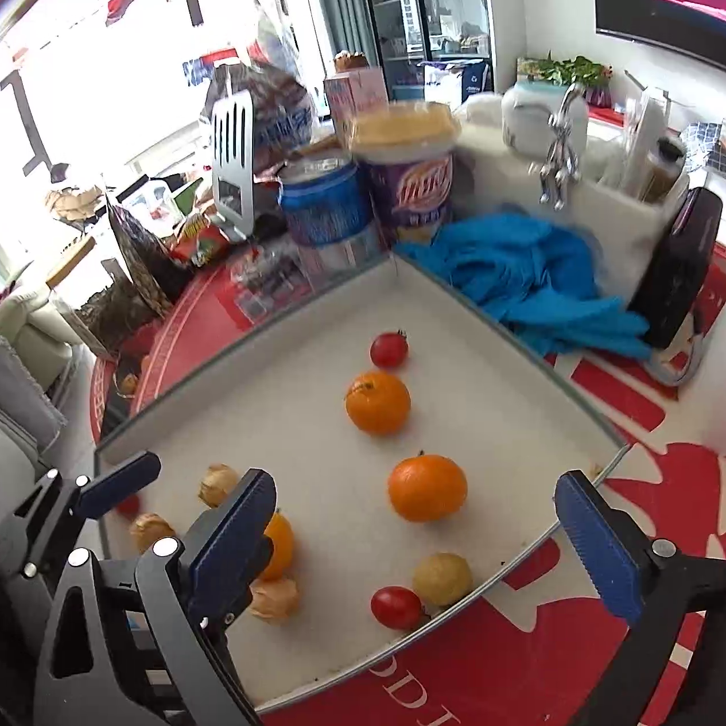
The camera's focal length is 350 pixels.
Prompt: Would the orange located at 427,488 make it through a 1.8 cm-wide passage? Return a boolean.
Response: false

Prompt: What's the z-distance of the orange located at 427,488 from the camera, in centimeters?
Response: about 14.7 cm

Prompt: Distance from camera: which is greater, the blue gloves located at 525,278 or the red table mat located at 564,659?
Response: the blue gloves

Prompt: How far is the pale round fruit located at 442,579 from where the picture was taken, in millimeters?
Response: about 134 mm

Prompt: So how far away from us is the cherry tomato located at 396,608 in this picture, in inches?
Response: about 5.2 in

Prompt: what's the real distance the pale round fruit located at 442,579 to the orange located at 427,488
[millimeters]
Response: about 42 mm

